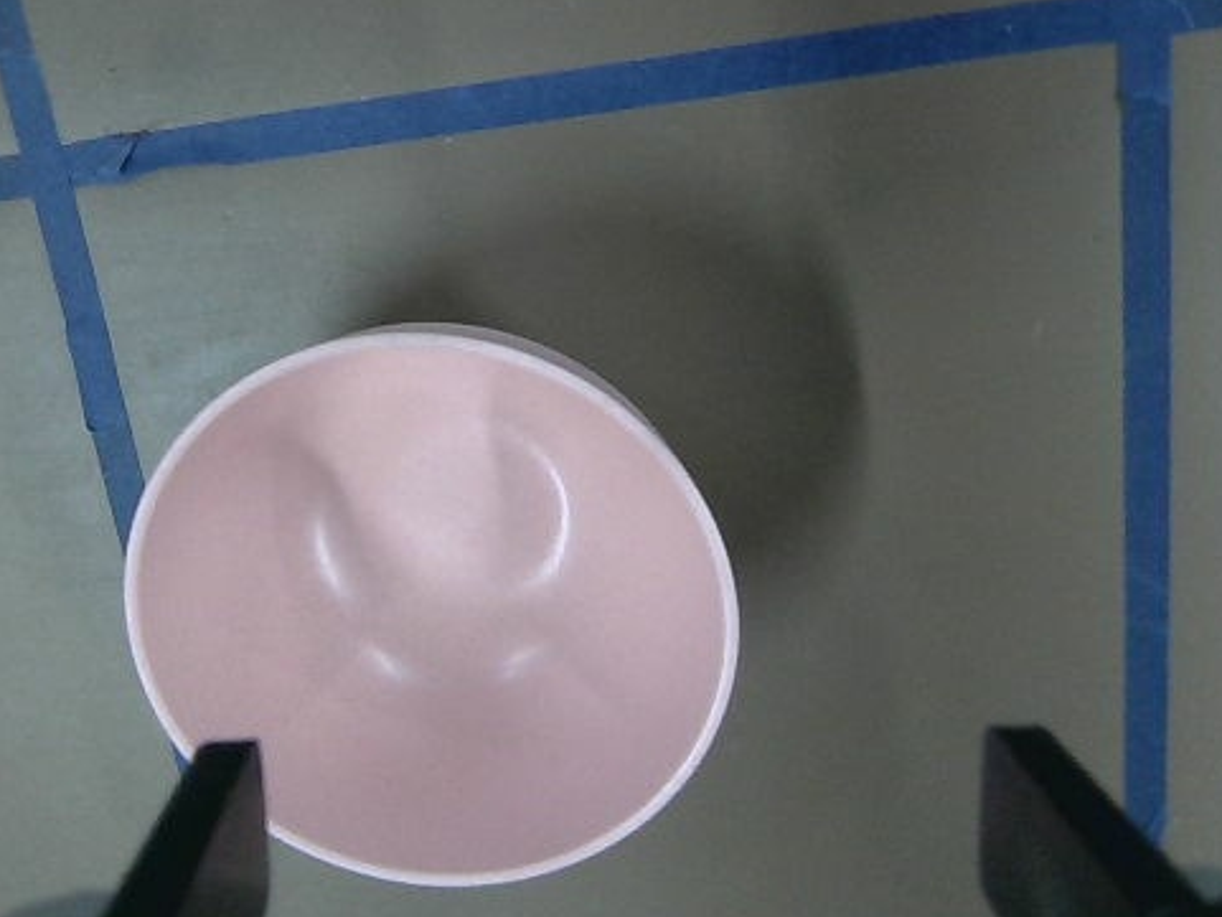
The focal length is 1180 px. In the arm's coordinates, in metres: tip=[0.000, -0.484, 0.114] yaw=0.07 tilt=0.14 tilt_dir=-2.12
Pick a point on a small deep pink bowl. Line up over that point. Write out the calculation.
Small deep pink bowl: pixel (430, 567)
Spot straight below the gripper: (625, 514)
Error right in the image ≈ -0.047 m
Error up in the image ≈ -0.022 m
Image right, in the arm's axes = (cos(yaw), sin(yaw)) = (cos(0.07), sin(0.07)) = (0.998, 0.070)
Image up, in the arm's axes = (-sin(yaw), cos(yaw)) = (-0.070, 0.998)
Move = error right * image right + error up * image up = -0.047 * (0.998, 0.070) + (-0.022) * (-0.070, 0.998) = (-0.045, -0.025) m
Goal = tip + move = (0.000, -0.484) + (-0.045, -0.025) = (-0.045, -0.509) m
Length of the move = sqrt((-0.045)^2 + (-0.025)^2) = 0.051 m
Lined up already (within 0.02 m)? 0.051 >= 0.02, so no
